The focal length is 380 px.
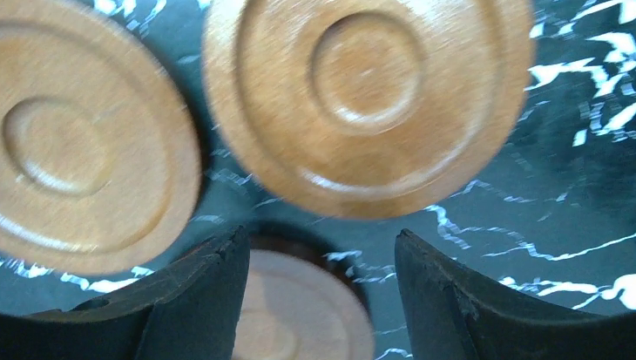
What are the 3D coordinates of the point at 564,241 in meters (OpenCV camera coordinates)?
(0.109, 0.027, 0.161)

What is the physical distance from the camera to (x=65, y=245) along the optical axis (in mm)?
157

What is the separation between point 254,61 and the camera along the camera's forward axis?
0.129 metres

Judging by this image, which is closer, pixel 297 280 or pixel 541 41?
pixel 541 41

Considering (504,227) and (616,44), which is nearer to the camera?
(616,44)

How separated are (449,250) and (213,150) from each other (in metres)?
0.110

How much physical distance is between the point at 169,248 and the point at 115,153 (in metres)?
0.048

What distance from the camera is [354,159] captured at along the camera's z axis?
14.1cm

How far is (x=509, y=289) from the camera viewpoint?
8.4 cm

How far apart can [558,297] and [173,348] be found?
6.86 inches

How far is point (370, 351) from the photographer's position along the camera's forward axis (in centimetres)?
17.1

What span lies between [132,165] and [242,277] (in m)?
0.060

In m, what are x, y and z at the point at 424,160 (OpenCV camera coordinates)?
(0.040, -0.007, 0.140)

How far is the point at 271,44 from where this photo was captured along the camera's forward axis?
0.416ft

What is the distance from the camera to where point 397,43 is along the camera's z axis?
0.128 meters

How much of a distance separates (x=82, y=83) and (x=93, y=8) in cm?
2.6

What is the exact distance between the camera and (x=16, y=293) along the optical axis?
0.181 meters

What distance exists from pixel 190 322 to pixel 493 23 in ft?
0.407

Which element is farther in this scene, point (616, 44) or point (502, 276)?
point (502, 276)

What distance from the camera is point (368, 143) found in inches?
5.49

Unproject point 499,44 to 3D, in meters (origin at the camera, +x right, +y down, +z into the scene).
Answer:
(0.060, -0.044, 0.122)
